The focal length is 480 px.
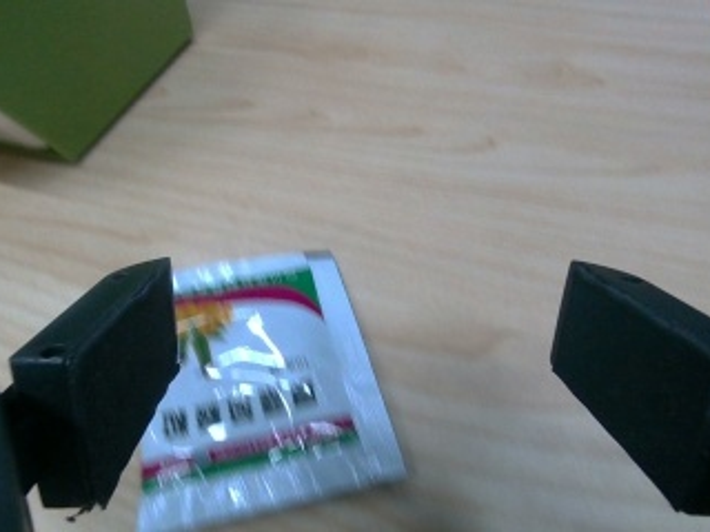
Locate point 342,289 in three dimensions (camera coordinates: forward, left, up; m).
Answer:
(0.165, 0.004, -0.008)

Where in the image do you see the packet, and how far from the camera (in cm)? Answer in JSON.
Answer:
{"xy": [262, 389], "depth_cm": 13.6}

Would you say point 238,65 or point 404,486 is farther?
point 238,65

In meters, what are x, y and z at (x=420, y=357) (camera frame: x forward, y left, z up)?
(0.154, -0.020, -0.029)

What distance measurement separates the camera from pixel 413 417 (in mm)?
142

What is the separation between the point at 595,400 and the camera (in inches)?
3.46

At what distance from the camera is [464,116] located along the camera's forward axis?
232 millimetres

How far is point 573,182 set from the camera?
0.671ft

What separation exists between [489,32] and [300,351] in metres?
0.23

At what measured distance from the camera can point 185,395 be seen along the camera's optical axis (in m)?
0.13

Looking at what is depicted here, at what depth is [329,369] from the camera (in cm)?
14.2

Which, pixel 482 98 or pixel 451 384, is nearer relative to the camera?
pixel 451 384

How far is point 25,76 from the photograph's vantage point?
172 millimetres

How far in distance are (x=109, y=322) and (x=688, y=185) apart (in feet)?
0.73

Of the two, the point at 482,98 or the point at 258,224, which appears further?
the point at 482,98

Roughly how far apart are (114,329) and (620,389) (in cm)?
8.0

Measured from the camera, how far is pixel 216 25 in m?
0.29

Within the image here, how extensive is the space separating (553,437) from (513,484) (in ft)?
0.06
